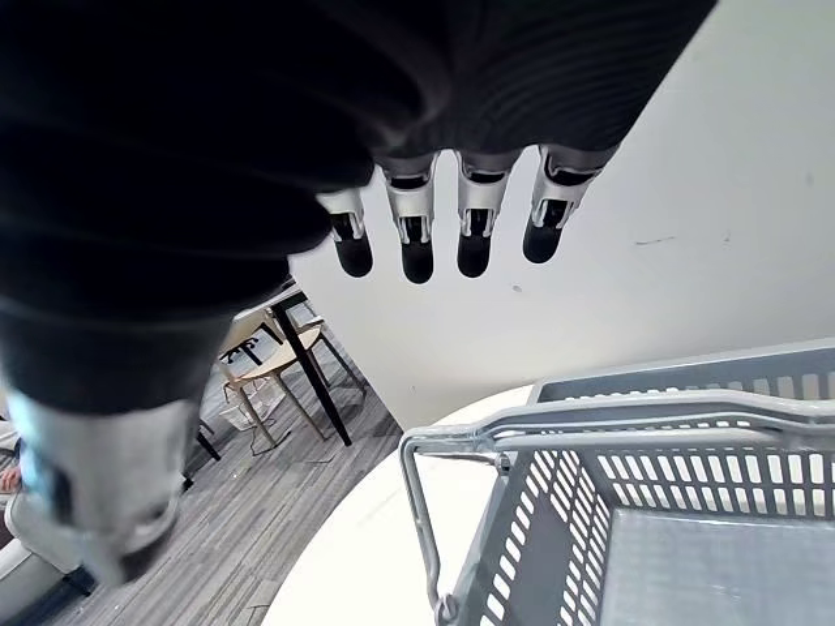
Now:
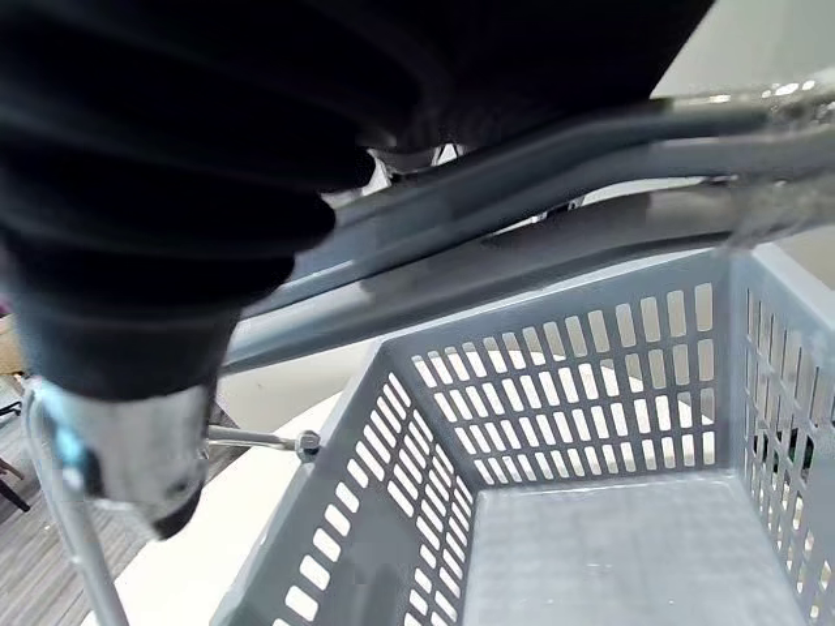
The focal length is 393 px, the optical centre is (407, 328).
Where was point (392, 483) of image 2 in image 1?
[552, 495]
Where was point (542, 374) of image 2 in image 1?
[682, 426]
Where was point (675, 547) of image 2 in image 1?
[796, 581]
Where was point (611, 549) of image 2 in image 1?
[737, 576]
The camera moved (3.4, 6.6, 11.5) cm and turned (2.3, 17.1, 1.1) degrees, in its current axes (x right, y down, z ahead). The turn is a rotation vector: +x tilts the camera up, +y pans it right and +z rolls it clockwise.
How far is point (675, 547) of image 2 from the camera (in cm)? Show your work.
Match in image 1: (796, 581)
Lens distortion: too large to triangulate
Depth: about 27.5 cm
